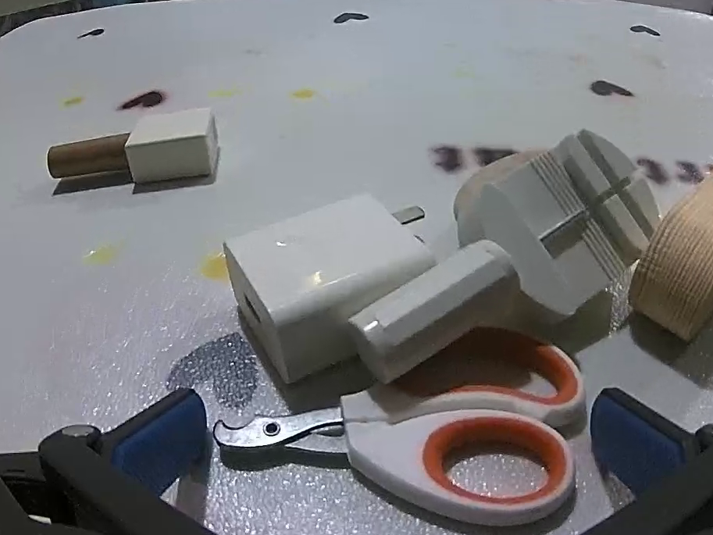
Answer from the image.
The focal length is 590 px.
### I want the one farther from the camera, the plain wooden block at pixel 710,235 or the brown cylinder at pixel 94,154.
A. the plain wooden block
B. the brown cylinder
B

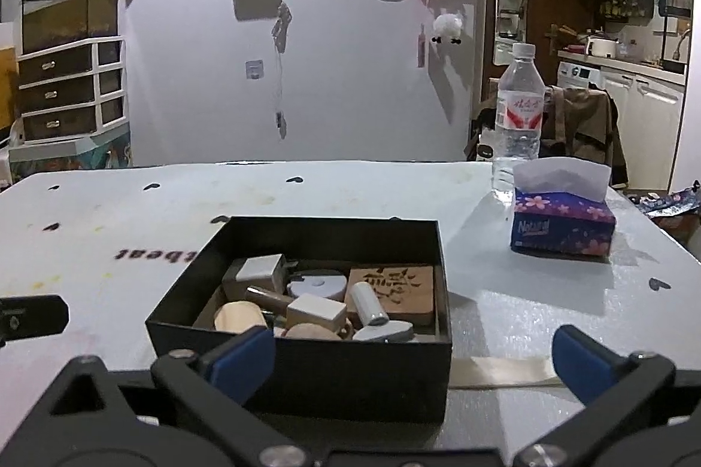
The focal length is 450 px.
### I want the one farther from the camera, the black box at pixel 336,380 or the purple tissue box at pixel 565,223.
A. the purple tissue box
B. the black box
A

